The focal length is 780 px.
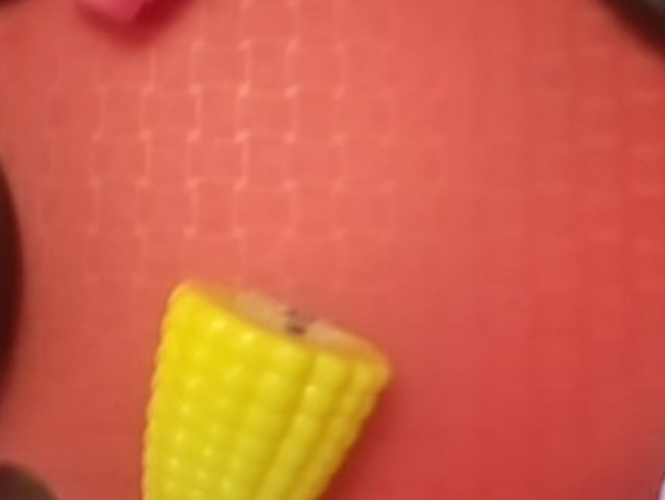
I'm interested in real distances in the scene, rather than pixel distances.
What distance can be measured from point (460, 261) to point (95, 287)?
0.061m

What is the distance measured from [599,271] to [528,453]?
0.107 feet

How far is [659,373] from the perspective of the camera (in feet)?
0.417

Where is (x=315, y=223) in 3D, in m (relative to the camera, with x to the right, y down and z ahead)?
(-0.003, -0.004, 0.132)

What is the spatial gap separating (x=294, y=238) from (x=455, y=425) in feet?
0.133

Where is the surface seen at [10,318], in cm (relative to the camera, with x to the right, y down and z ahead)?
(-5.4, 1.1, 13.2)

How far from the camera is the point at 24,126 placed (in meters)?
0.136

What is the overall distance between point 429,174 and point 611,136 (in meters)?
0.033

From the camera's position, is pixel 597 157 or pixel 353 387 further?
pixel 597 157

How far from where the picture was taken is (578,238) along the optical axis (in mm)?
130

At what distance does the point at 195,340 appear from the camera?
10.4 cm

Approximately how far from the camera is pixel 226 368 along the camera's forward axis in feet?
0.338

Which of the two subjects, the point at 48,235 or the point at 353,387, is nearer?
the point at 353,387

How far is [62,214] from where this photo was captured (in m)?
0.134

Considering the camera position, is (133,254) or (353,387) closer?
(353,387)

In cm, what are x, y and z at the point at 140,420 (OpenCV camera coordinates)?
(-3.1, 2.8, 12.9)

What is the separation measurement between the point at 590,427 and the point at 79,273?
89mm

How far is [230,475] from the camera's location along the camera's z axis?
0.342ft

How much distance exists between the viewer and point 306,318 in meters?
0.125

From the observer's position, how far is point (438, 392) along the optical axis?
0.419 ft
